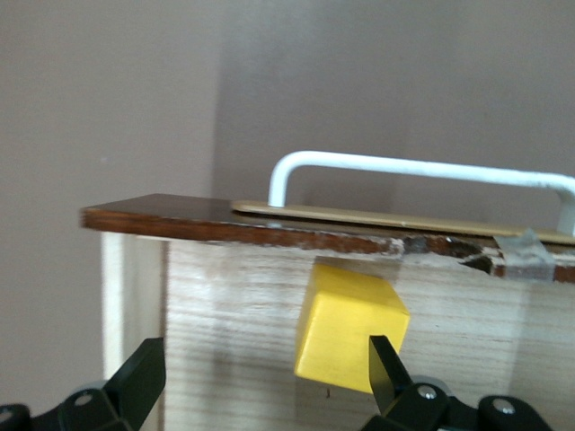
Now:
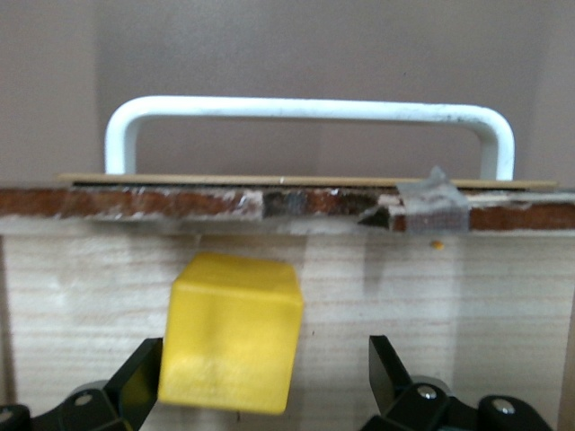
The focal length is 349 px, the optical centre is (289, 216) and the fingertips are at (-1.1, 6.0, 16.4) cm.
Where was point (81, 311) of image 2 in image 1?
[219, 299]
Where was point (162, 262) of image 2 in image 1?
[285, 268]
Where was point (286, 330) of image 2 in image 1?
[395, 335]
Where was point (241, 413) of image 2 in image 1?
[337, 391]
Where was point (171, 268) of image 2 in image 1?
[291, 273]
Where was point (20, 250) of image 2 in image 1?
[180, 249]
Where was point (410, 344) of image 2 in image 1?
[475, 354]
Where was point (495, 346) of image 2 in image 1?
[550, 365]
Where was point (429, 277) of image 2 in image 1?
[498, 303]
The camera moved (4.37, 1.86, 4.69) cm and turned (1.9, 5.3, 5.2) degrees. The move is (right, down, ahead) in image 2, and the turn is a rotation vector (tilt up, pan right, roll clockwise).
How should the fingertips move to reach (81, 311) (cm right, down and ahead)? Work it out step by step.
Same point in image 1: (219, 299)
Lens distortion: small
Corrected for the turn = (219, 299) rotated by (-1.9, -5.3, -5.2) degrees = (193, 321)
Shift in x = 193 - 81 = 112 px
Pixels from centre = 193 - 289 = -96 px
Depth = (focal length * move right - pixels from centre * move ahead) / shift = (349 * 4.37 - (-96) * 4.69) / 112 = (1525.13 - (-450.24)) / 112 = 1975.37 / 112 = 17.6 cm
Right of the camera: about -10.6 cm
Down from the camera: about 4.8 cm
From the fingertips = (right, down, depth) - fingertips = (-10.6, 4.8, 17.6) - (-1.1, 6.0, 16.4) = (-9.5, -1.2, 1.2) cm
Between the fingers? no
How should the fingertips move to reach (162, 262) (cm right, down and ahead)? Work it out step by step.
Same point in image 1: (285, 268)
Lens distortion: small
Corrected for the turn = (285, 268) rotated by (-1.9, -5.3, -5.2) degrees = (258, 282)
Shift in x = 258 - 162 = 96 px
Pixels from centre = 258 - 289 = -31 px
Depth = (focal length * move right - pixels from centre * move ahead) / shift = (349 * 4.37 - (-31) * 4.69) / 96 = (1525.13 - (-145.39)) / 96 = 1670.52 / 96 = 17.4 cm
Right of the camera = (x - centre x) * depth / focal length = (162 - 289) * 17.4 / 349 = -6.3 cm
Down from the camera = (y - centre y) * depth / focal length = (262 - 216) * 17.4 / 349 = 2.3 cm
From the fingertips = (right, down, depth) - fingertips = (-6.3, 2.3, 17.4) - (-1.1, 6.0, 16.4) = (-5.2, -3.7, 1.0) cm
Between the fingers? no
